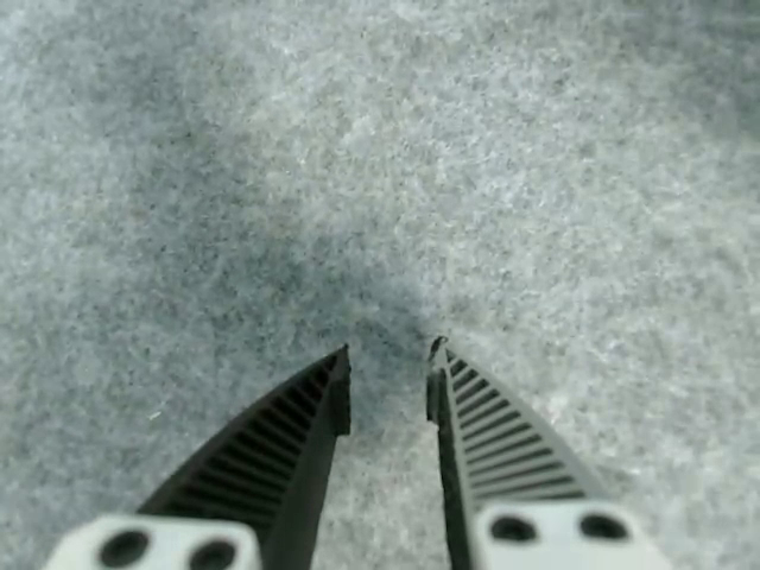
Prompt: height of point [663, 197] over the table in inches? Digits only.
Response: 0.0

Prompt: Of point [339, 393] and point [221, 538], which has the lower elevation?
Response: point [339, 393]

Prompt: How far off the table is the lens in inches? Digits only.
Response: 5.3

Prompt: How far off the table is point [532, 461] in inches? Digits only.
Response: 1.8

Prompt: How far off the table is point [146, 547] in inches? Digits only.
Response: 2.6

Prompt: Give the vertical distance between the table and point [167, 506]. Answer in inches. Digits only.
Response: 2.3

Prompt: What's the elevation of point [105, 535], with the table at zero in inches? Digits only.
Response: 2.6

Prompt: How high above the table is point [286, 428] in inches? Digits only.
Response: 1.3

